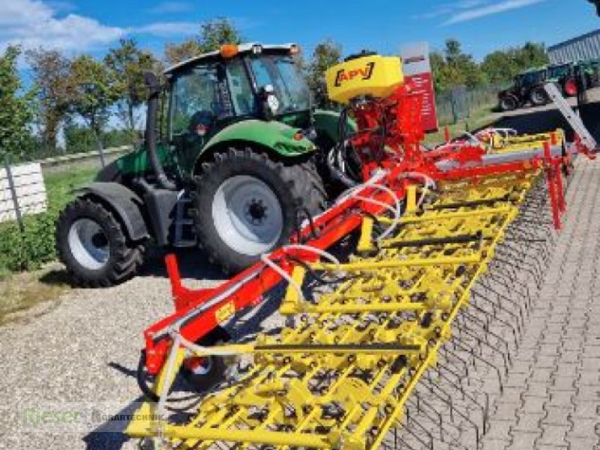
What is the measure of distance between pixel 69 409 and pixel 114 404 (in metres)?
0.31

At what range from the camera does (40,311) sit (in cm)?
601

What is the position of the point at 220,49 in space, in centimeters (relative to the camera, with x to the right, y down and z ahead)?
(-68, -151, 591)

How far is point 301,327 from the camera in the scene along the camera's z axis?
3377mm

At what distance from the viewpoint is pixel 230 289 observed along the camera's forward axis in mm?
3348

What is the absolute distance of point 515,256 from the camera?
5.24 metres

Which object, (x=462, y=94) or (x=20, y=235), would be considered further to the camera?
(x=462, y=94)

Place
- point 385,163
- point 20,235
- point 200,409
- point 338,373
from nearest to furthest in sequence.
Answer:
point 200,409 < point 338,373 < point 385,163 < point 20,235

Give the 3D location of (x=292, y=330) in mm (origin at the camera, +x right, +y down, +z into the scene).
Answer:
(-35, 512, 3330)

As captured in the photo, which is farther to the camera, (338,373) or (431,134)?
(431,134)

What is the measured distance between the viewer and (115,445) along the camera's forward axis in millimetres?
3488

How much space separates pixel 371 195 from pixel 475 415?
7.33ft

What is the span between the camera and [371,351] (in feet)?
8.82

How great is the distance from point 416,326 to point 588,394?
0.92 meters

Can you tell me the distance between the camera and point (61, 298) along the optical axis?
6.33 meters

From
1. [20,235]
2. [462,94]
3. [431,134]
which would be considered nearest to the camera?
[20,235]

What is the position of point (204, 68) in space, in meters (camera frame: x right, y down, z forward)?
(-0.85, -1.39, 6.09)

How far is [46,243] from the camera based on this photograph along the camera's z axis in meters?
8.29

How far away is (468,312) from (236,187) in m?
2.28

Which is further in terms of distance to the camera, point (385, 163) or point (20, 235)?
point (20, 235)

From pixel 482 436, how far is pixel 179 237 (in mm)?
3586

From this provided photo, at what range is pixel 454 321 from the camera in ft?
13.6

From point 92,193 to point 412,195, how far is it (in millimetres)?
2926
